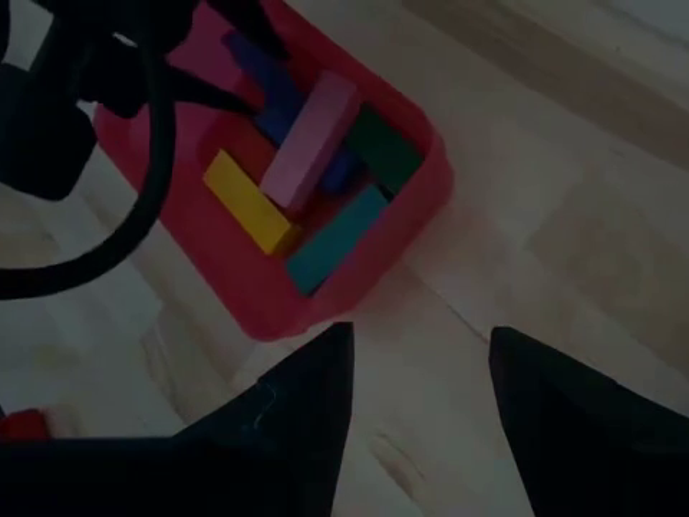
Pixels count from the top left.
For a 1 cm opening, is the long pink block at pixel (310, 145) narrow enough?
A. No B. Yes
A
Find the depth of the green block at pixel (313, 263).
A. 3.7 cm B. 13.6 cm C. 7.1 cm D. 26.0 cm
D
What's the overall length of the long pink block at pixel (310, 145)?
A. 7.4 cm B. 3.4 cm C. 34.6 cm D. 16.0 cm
A
